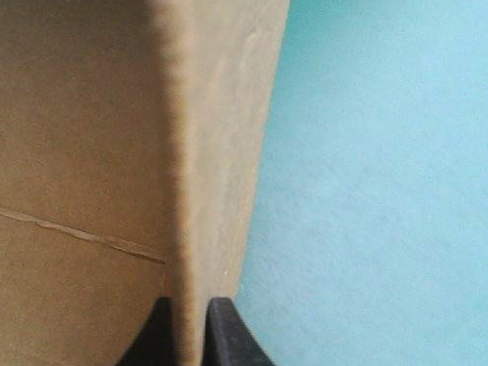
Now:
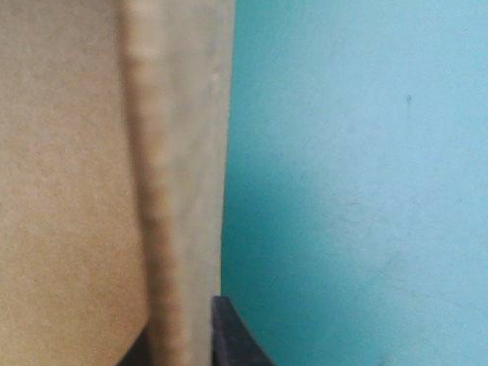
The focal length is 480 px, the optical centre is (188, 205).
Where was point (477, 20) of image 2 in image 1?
out of view
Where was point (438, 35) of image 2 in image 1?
out of view
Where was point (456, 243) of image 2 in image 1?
out of view
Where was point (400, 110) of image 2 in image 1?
out of view
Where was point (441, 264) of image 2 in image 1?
out of view
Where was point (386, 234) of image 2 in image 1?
out of view
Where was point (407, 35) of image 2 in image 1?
out of view
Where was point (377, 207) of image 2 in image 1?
out of view
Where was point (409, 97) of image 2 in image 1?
out of view
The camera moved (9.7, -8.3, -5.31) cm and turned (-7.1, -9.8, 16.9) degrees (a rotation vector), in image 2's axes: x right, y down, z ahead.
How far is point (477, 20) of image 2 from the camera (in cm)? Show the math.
In image 1: out of view, so can't triangulate
Depth by eye ≈ 26.3 cm
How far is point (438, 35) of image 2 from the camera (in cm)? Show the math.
In image 1: out of view, so can't triangulate
Depth by eye ≈ 26.8 cm
